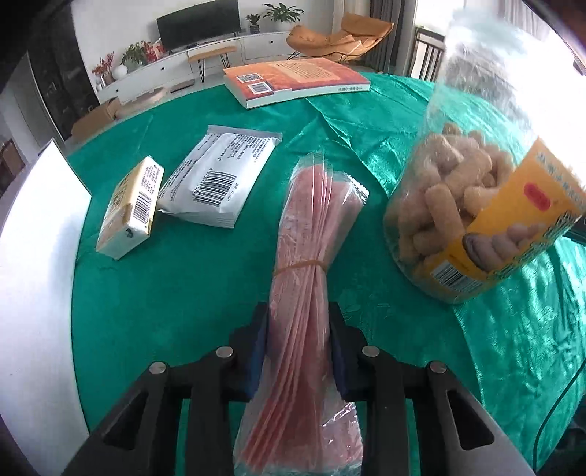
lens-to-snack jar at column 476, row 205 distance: 7.7 centimeters
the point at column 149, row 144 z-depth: 22.8 centimeters
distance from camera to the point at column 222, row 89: 30.4 centimeters
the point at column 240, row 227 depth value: 16.1 centimeters
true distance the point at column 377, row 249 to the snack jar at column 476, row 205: 8.2 centimeters
